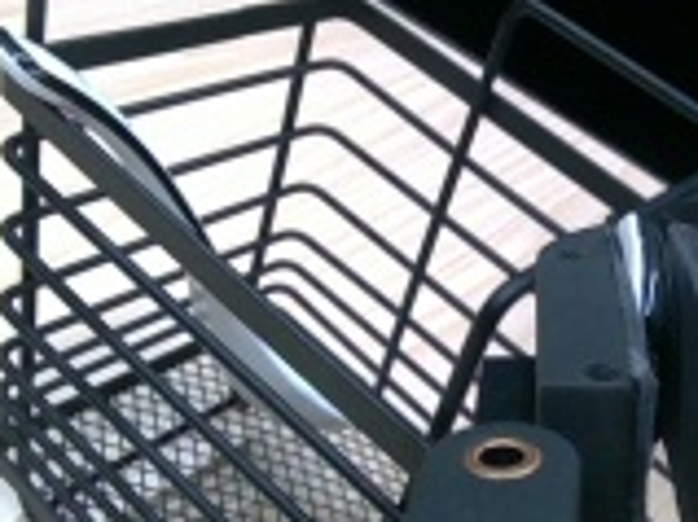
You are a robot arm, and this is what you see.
How far is the spot at pixel column 199, row 195 from where the picture was taken (millimeters)? 362 millimetres.
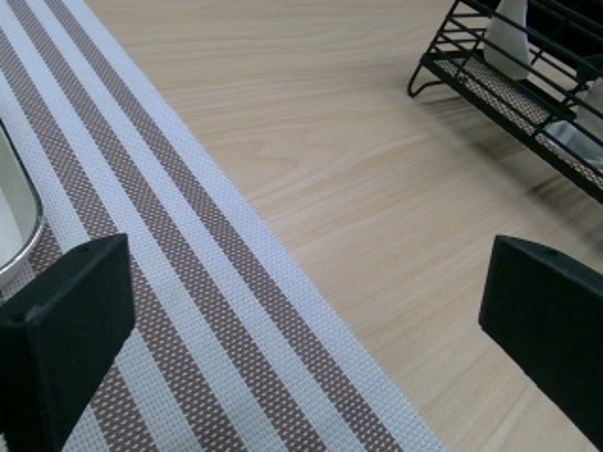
How far is the spot at pixel column 338, row 243 from where the picture was taken (millimeters)? 197 millimetres.
